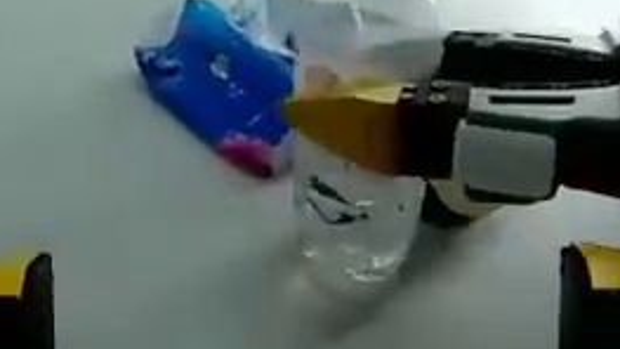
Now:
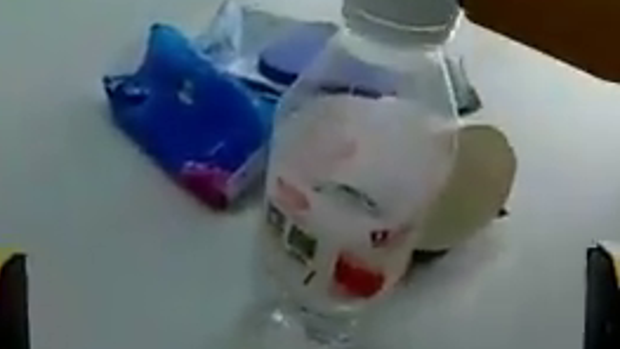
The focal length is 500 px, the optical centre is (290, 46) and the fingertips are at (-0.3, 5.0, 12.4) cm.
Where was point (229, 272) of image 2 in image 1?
[276, 240]
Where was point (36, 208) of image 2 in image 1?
[66, 185]
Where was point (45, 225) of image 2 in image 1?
[77, 201]
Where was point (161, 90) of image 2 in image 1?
[194, 63]
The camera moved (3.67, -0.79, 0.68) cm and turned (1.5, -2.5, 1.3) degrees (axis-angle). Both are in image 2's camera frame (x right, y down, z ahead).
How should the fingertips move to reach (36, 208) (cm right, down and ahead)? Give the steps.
Same point in image 1: (66, 185)
Lens distortion: too large to triangulate
Depth by eye ≈ 24.4 cm
Right of the camera ≈ -14.3 cm
Down from the camera ≈ 9.1 cm
From the fingertips = (right, down, depth) - fingertips = (-14.3, 9.1, 24.4) - (-0.3, 5.0, 12.4) = (-14.0, 4.1, 12.0) cm
Between the fingers? no
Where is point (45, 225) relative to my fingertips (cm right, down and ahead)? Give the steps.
Same point in image 1: (77, 201)
Lens distortion: too large to triangulate
Depth by eye ≈ 23.5 cm
Right of the camera ≈ -13.3 cm
Down from the camera ≈ 9.7 cm
From the fingertips = (right, down, depth) - fingertips = (-13.3, 9.7, 23.5) - (-0.3, 5.0, 12.4) = (-13.0, 4.7, 11.1) cm
Between the fingers? no
